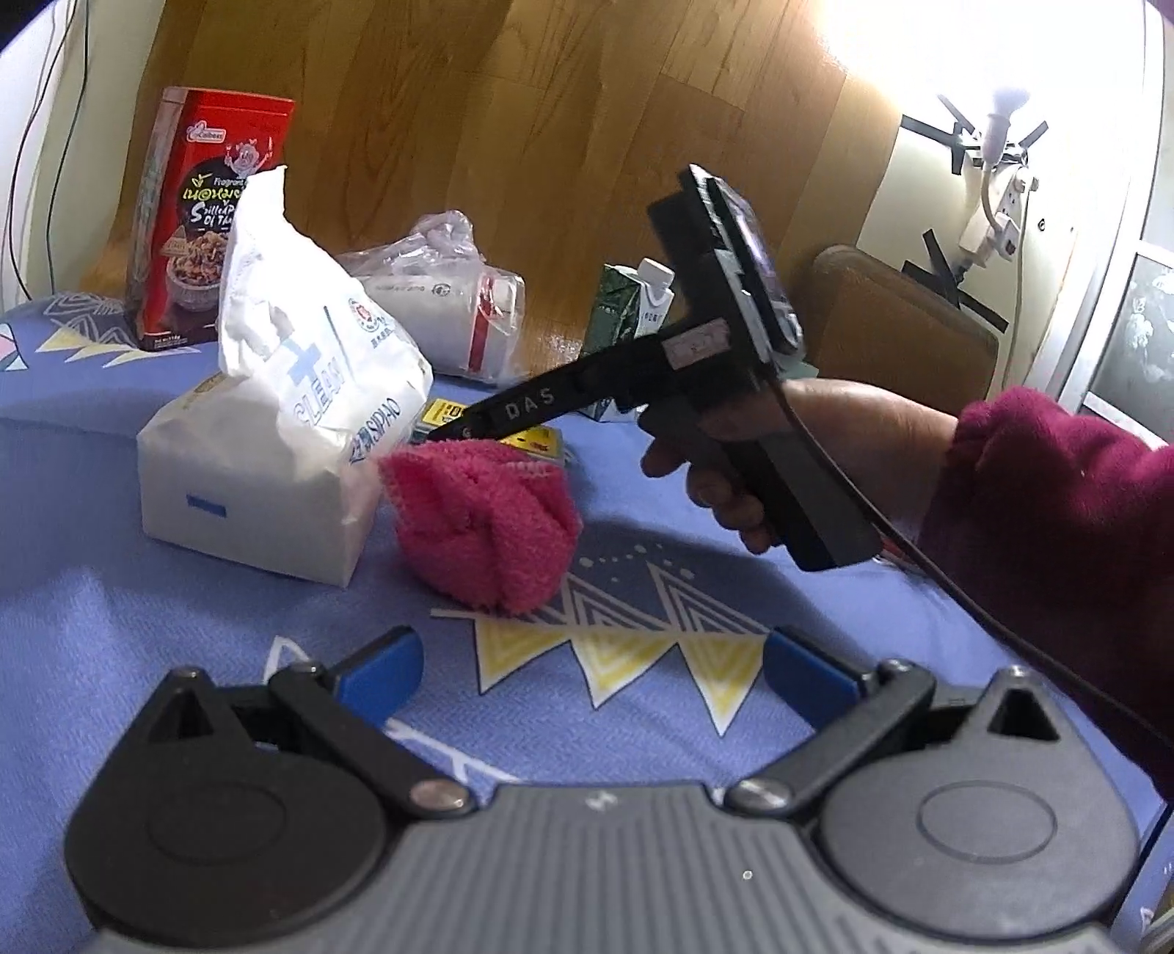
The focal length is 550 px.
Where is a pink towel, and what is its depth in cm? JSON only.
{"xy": [486, 518], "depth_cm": 17.4}
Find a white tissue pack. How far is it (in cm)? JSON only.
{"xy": [258, 465], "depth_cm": 14.5}
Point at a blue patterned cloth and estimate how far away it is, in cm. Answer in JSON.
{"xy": [532, 700], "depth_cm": 16.5}
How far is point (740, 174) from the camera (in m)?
0.445
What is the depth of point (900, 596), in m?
0.314
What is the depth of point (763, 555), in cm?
30.3
